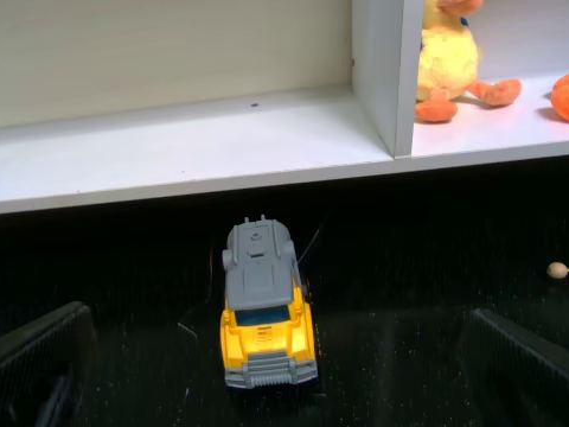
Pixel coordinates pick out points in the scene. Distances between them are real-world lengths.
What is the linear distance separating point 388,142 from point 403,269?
0.347 ft

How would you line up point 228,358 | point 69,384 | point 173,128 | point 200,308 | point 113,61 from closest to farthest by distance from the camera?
point 69,384, point 228,358, point 200,308, point 173,128, point 113,61

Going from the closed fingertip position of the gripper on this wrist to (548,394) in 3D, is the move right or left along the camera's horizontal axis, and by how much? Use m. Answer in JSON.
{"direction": "right", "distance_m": 0.054}

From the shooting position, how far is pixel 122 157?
35.0cm

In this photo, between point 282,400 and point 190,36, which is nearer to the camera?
point 282,400

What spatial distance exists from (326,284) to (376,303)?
42 mm

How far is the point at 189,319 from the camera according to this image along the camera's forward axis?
30.2cm

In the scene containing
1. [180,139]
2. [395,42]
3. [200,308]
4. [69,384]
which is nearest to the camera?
[69,384]

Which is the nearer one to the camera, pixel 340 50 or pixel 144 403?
pixel 144 403

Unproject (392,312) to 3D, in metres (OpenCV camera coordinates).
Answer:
(0.080, 0.074, 0.292)

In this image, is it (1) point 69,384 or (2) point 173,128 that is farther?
(2) point 173,128

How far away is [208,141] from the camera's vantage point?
35.7 centimetres

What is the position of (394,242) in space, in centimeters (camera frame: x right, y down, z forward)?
(9.8, 2.6, 35.7)

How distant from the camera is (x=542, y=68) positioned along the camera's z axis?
413 mm

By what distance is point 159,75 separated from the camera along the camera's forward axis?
1.427 feet

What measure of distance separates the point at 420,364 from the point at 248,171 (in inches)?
7.13

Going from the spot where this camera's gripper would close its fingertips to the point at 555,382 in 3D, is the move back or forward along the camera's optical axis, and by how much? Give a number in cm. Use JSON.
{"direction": "back", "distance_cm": 2.6}

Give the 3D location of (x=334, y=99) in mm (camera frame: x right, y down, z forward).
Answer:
(52, -121, 410)

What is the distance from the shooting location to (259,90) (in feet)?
1.479

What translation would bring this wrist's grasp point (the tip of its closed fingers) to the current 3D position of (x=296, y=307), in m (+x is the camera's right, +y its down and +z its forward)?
(0.015, 0.021, 0.136)

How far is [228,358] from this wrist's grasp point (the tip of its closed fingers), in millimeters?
144

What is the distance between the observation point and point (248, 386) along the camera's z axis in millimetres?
230

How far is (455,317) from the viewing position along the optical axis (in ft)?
0.930

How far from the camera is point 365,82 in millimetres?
360

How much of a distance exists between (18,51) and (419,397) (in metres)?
0.518

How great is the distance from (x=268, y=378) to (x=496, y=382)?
16.4 centimetres

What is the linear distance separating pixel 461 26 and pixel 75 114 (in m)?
0.431
